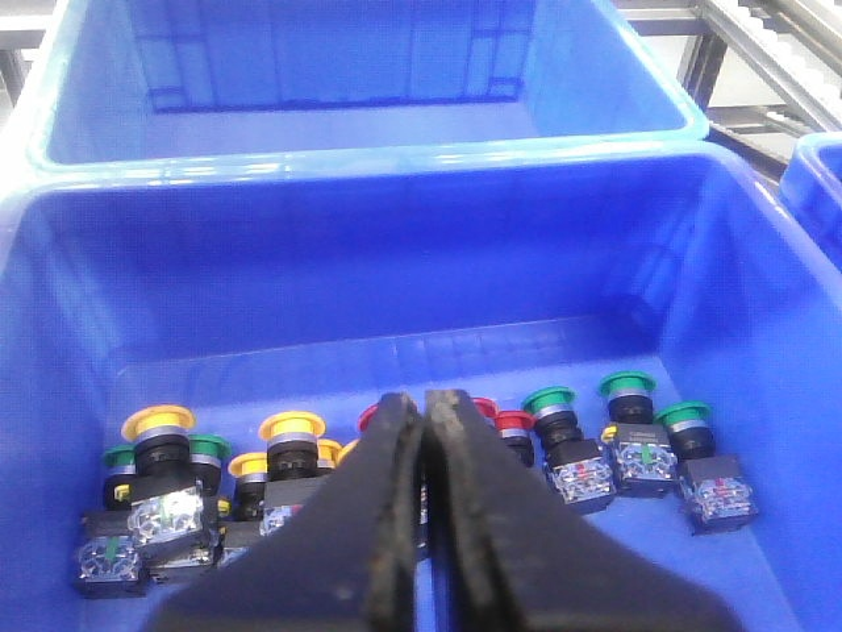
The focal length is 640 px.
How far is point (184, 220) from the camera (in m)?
0.36
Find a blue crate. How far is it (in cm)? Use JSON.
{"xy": [294, 82], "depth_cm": 66.2}
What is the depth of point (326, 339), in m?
0.47
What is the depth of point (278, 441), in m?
0.37
